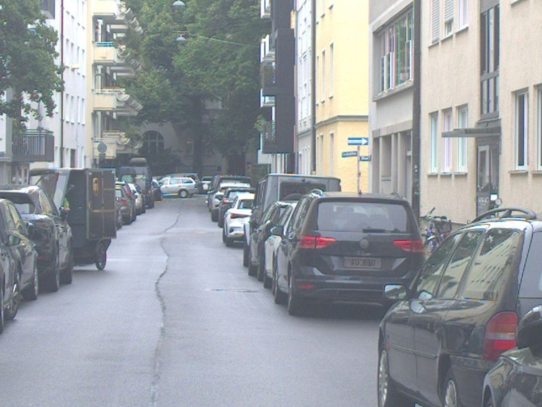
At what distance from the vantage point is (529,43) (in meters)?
35.4

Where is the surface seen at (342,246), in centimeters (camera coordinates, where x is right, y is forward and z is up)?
(92, 2740, -54)

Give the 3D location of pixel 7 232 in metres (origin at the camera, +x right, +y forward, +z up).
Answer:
(-2.87, 23.19, -0.32)

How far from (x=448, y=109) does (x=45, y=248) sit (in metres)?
19.6

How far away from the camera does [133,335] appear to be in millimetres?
23052

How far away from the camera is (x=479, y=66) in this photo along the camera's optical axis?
41685 millimetres

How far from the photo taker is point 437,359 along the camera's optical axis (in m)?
12.9

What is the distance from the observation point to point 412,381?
14.1 m

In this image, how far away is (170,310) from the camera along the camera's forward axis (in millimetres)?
28012

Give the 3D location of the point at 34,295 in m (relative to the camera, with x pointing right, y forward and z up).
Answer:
(-2.87, 25.92, -1.11)

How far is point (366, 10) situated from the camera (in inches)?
3002

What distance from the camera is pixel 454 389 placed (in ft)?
40.6

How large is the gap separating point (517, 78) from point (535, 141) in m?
1.61

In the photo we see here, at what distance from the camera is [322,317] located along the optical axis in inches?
1082
